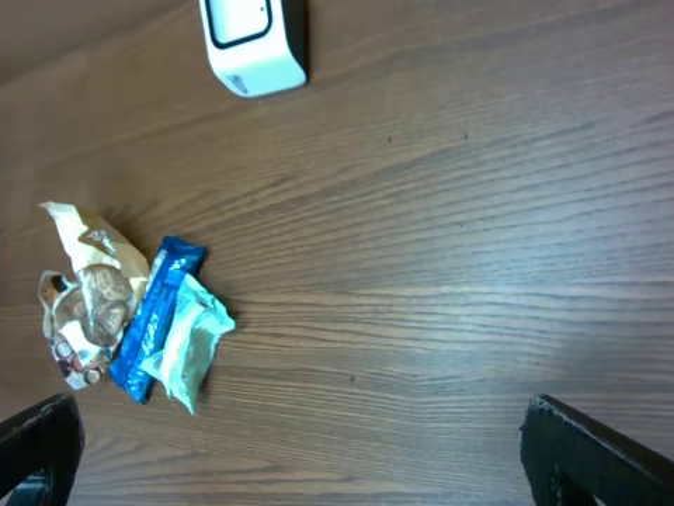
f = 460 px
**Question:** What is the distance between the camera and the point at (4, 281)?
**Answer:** It's about 65.0cm away.

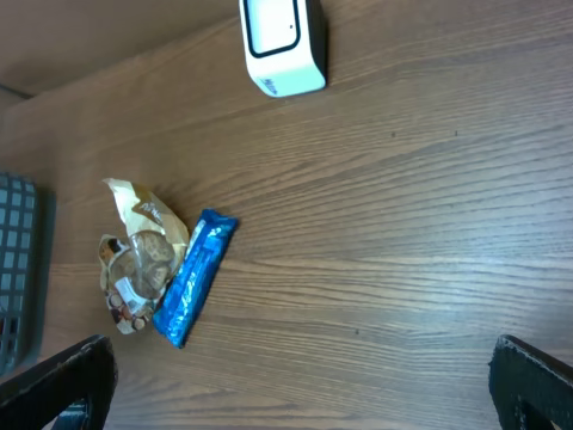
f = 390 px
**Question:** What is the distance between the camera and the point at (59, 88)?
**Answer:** It's about 84.3cm away.

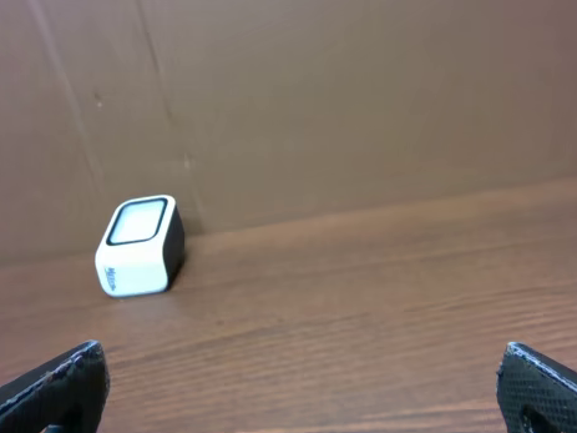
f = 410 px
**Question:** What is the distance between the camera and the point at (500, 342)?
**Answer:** It's about 33.5cm away.

